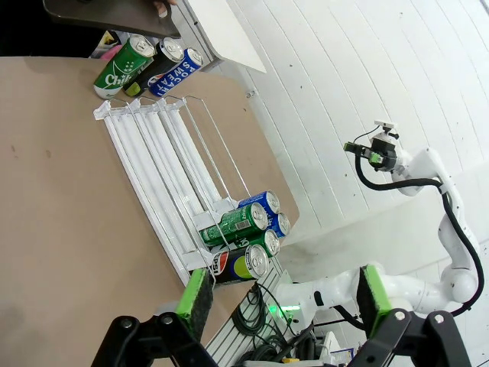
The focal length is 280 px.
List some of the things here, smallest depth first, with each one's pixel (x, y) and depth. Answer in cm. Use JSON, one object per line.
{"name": "green soda can", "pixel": [137, 50], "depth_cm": 38.2}
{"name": "black soda can", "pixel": [170, 53], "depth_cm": 44.8}
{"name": "green soda can", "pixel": [251, 219], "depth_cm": 47.0}
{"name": "green soda can", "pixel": [268, 240], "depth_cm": 48.3}
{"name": "blue soda can", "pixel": [192, 60], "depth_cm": 52.0}
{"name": "white can rack", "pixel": [173, 184], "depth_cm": 52.8}
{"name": "blue soda can", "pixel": [267, 199], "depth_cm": 53.8}
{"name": "blue soda can", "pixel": [280, 223], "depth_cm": 54.8}

